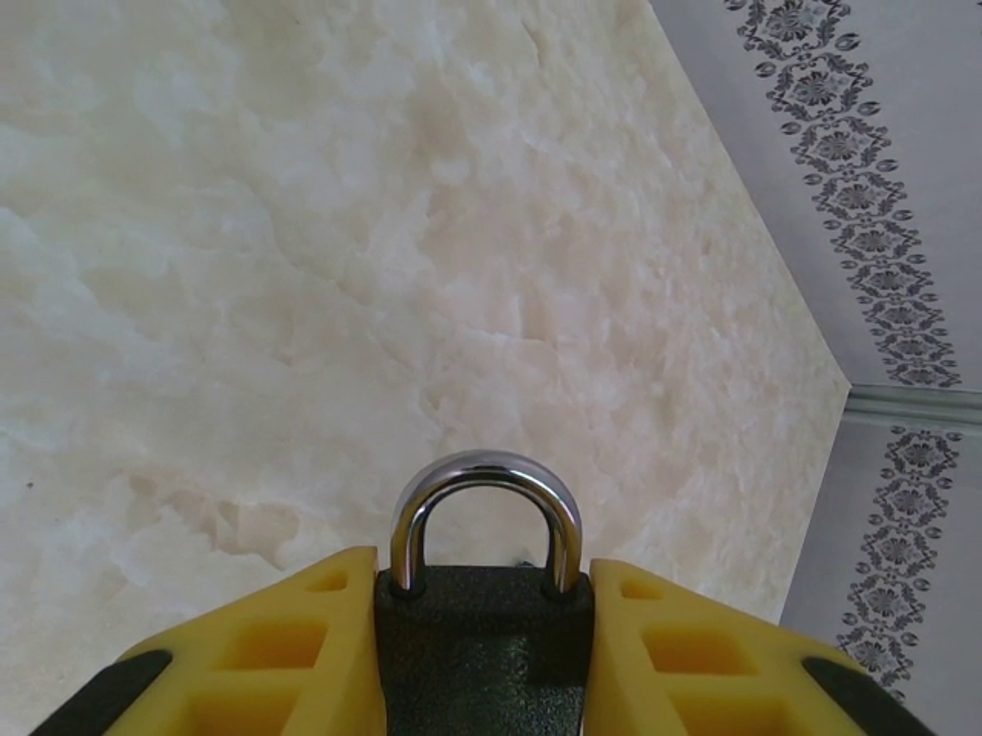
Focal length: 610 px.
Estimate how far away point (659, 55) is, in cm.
43.7
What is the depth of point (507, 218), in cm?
35.2
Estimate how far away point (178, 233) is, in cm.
23.9
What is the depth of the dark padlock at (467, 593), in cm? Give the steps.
True span ≈ 3.0 cm
Edge pixels: (375, 593), (593, 593)
Span in pixels = 593 - 375 = 218 px
Depth = focal length × true span / span in pixels = 610 × 3.0 / 218 = 8.4 cm
